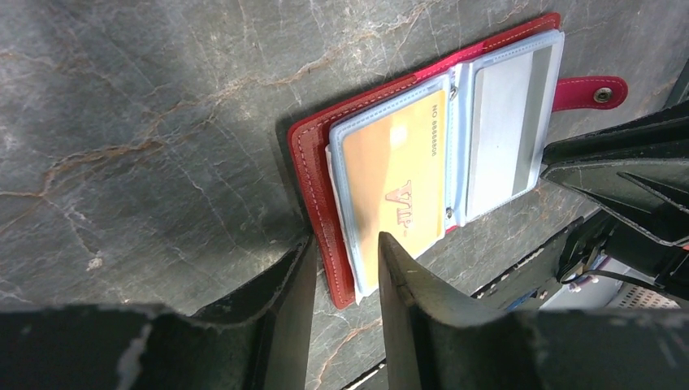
Measured left/right from the fingertips, the gold card at pixel x=393, y=150 sits 20 mm to the right.
Along where the gripper points, the separation between its tips and the gold card at pixel x=393, y=150 is 25 mm.
